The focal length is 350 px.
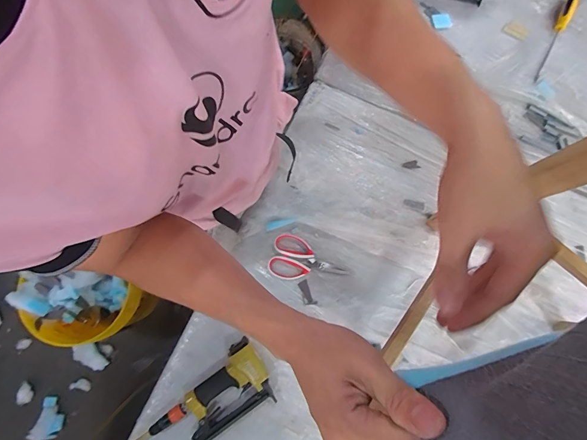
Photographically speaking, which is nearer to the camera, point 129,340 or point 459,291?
point 459,291

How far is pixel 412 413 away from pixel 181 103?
0.26 m

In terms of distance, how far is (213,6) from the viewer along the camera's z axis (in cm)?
22.4

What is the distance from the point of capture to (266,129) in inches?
17.68

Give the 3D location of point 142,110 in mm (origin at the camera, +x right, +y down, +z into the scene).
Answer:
(-99, -72, 227)

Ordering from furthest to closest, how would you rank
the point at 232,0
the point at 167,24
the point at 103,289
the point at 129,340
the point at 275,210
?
the point at 129,340, the point at 103,289, the point at 275,210, the point at 232,0, the point at 167,24

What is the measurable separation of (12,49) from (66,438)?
1.59 m

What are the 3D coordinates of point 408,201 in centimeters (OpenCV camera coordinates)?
(26.9, -4.4, 81.5)

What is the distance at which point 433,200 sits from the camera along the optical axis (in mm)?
829

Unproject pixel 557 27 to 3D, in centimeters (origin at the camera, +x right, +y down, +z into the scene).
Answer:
(71.2, -51.8, 93.7)

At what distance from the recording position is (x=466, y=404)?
0.678 ft

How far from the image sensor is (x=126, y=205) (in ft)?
0.96

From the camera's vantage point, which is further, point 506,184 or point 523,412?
point 506,184

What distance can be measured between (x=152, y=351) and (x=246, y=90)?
4.039 feet

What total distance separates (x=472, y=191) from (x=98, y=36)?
0.24 meters

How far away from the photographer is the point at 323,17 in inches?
12.69

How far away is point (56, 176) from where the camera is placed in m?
0.21

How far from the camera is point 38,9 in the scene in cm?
15.9

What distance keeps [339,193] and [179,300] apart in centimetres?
53.7

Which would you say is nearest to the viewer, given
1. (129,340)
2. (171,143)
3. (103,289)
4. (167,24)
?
(167,24)

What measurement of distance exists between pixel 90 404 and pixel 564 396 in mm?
1510

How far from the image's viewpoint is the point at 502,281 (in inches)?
9.09

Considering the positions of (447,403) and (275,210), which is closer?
(447,403)
